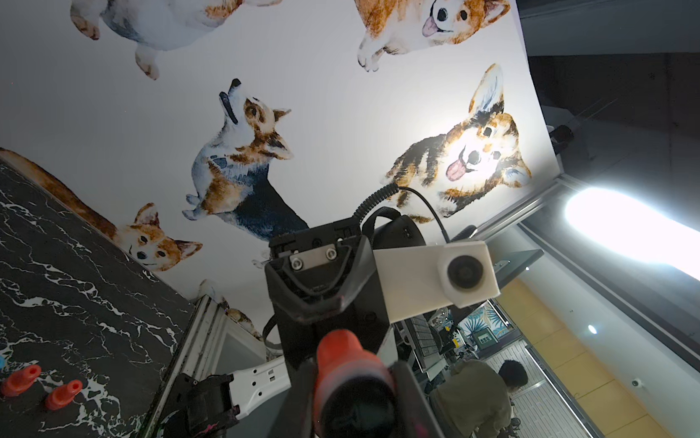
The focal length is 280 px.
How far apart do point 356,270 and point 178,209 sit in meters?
0.640

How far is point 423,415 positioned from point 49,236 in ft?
2.302

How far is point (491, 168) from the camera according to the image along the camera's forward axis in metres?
0.674

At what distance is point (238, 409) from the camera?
1.491 feet

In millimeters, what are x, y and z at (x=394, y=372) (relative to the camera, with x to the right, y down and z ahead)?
(14, 44, 87)

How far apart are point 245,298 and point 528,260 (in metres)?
0.702

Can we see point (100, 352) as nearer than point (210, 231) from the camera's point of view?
Yes

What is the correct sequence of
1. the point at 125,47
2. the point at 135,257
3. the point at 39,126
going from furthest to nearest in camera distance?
1. the point at 135,257
2. the point at 39,126
3. the point at 125,47

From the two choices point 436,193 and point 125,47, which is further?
point 436,193

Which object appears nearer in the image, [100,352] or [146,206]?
[100,352]

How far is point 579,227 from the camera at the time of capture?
59.9 centimetres

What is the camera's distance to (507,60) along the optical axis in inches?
22.65

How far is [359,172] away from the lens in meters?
0.649

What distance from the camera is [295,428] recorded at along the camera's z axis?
0.067 meters

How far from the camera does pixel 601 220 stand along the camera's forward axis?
1.811 ft

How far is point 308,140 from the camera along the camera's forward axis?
609 millimetres

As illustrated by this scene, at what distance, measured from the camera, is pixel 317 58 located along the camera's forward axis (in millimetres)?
546

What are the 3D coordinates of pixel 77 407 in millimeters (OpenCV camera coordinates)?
(-394, 255, 418)

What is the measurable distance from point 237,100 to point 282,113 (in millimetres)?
88

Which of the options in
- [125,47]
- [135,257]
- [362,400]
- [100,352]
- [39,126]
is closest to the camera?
[362,400]

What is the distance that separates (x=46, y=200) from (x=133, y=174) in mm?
139

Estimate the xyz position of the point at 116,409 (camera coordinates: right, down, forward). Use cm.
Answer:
(-36.9, 28.3, 45.8)

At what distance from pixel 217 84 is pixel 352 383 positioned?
607mm
